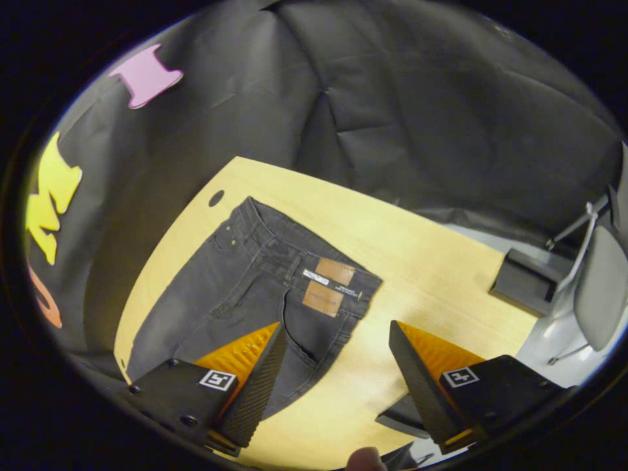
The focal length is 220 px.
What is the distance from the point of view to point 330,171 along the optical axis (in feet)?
2.674

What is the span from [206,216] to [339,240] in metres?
0.348

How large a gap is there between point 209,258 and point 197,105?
472 mm

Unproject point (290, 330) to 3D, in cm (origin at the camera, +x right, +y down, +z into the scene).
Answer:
(-2.7, 11.5, 20.5)

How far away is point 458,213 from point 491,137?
1.564 feet

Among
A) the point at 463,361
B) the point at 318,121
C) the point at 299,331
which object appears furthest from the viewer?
the point at 318,121

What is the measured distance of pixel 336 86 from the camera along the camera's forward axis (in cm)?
52.5

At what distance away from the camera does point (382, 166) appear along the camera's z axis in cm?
77.9

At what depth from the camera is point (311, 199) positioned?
0.333 metres

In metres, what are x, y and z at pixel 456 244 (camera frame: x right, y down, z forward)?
(0.158, 0.010, 0.196)

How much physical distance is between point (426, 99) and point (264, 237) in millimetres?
628

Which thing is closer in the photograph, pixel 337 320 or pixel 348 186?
pixel 337 320

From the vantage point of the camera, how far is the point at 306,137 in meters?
0.648

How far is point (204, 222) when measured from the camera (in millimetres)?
438

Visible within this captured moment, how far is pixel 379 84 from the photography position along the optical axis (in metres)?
0.460

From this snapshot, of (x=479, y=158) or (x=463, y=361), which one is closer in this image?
(x=463, y=361)

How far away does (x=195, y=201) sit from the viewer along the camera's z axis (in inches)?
20.98

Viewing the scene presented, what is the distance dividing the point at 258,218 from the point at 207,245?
127mm

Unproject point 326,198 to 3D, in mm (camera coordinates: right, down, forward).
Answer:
(19, -65, 319)

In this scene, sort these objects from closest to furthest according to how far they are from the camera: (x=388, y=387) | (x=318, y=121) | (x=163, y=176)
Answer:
1. (x=388, y=387)
2. (x=163, y=176)
3. (x=318, y=121)

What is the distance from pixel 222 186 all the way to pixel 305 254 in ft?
1.262

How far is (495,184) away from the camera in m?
0.552

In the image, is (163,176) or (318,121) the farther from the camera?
(318,121)
